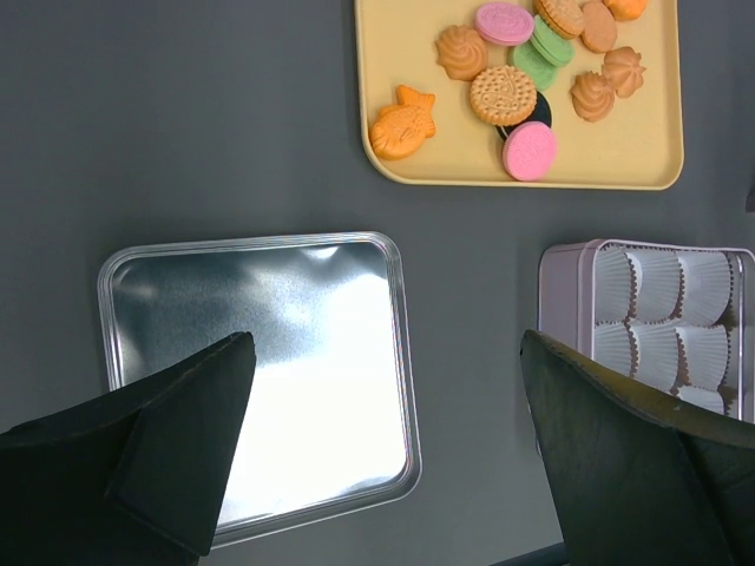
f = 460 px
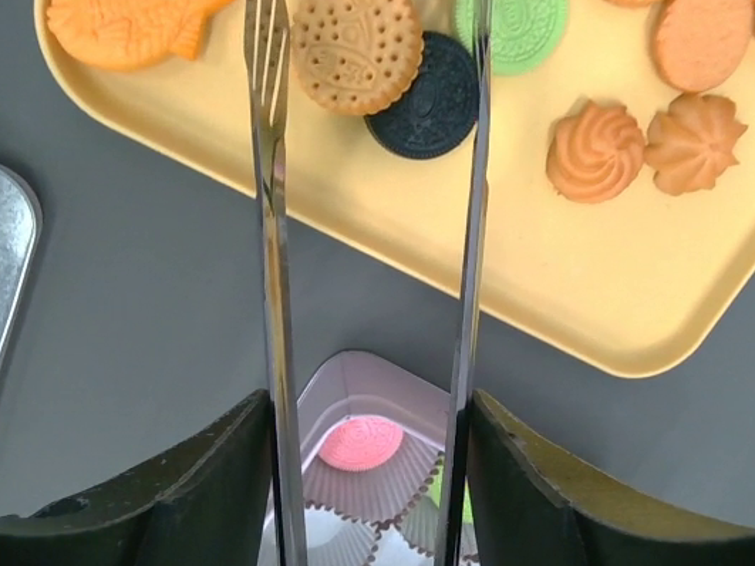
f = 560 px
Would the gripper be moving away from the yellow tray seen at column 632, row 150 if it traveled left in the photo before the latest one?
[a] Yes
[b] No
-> [a]
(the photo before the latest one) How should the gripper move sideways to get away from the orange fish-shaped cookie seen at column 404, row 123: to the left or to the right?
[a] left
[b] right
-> [a]
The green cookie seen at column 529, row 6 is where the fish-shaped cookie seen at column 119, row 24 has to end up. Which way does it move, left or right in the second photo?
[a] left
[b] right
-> [b]
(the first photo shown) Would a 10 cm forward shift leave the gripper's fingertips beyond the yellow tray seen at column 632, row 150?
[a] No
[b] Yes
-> [a]
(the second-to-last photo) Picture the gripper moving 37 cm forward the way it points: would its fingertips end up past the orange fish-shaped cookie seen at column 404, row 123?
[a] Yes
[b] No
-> [a]
